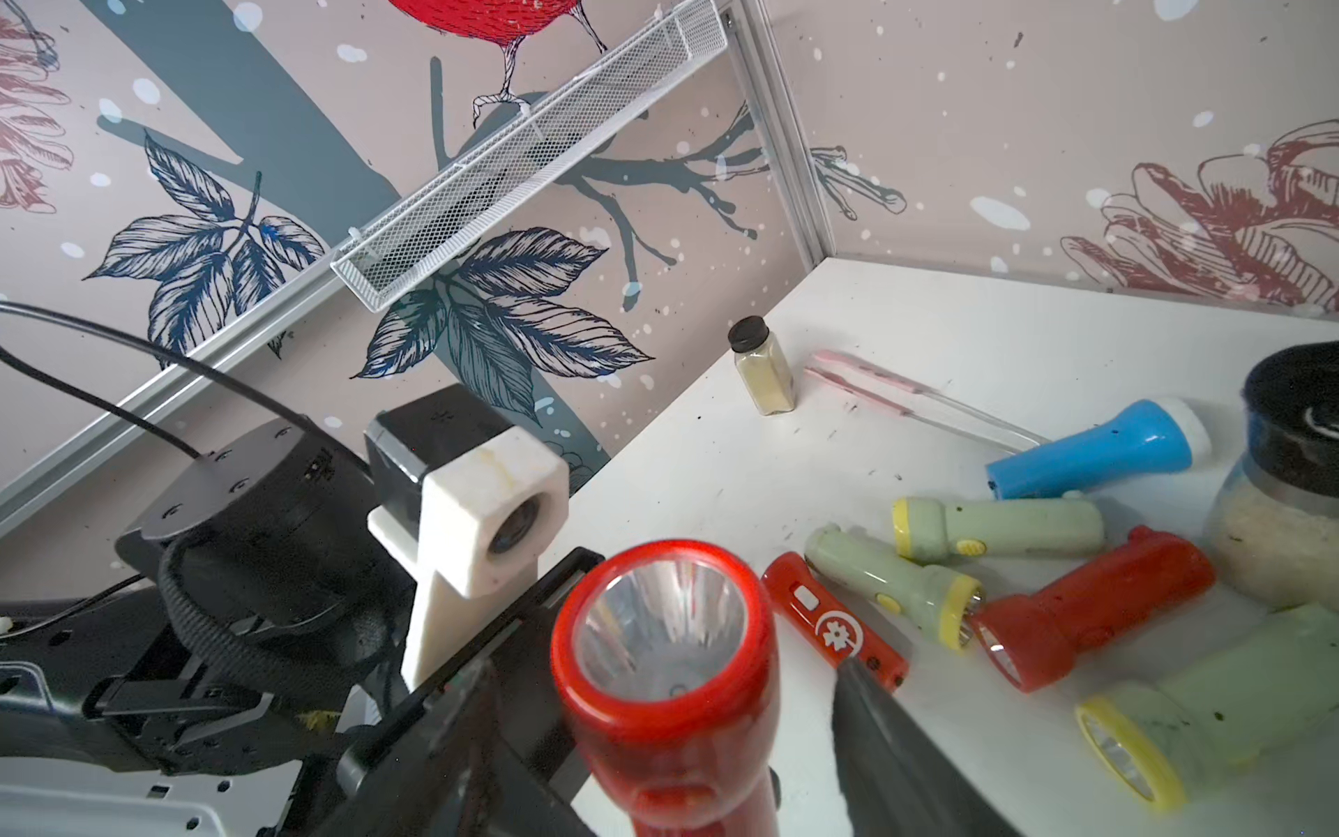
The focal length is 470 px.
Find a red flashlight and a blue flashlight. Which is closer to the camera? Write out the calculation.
Red flashlight: pixel (662, 713), depth ≈ 8.0 cm
Blue flashlight: pixel (1155, 440), depth ≈ 30.3 cm
Compare the depths: 8.0 < 30.3
Closer: red flashlight
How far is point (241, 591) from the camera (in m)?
0.163
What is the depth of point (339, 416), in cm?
54.1
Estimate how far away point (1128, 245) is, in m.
0.437
